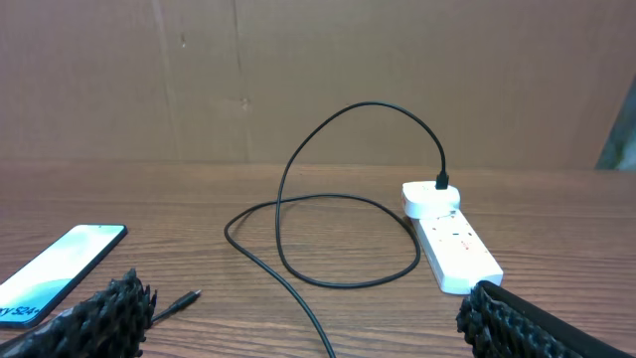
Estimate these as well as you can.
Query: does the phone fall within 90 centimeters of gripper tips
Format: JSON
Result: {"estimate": true}
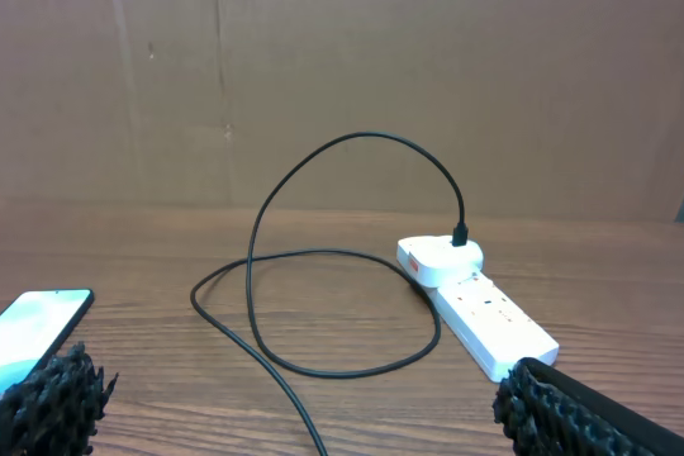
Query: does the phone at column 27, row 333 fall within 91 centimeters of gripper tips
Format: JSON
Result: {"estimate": true}
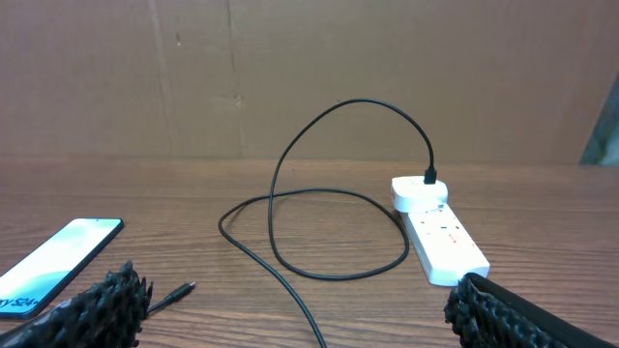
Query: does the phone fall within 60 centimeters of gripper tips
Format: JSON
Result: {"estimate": true}
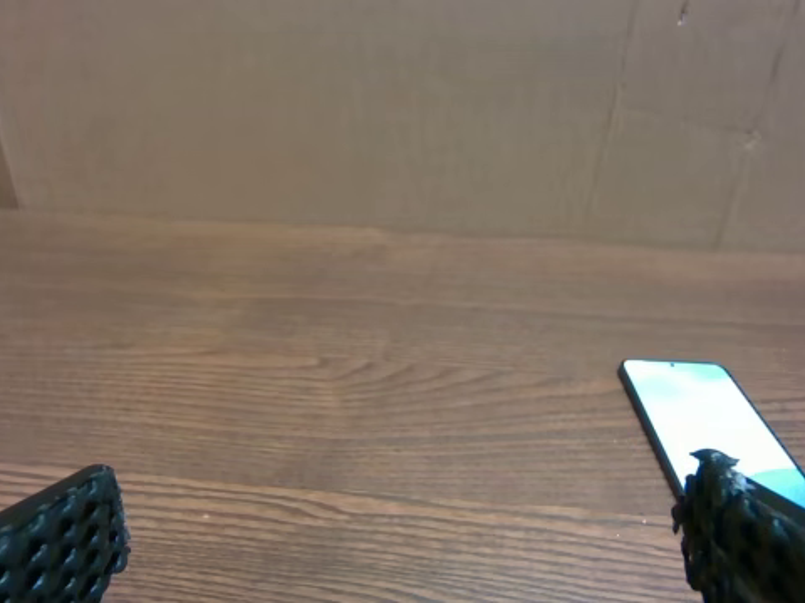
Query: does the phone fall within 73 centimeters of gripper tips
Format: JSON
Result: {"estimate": true}
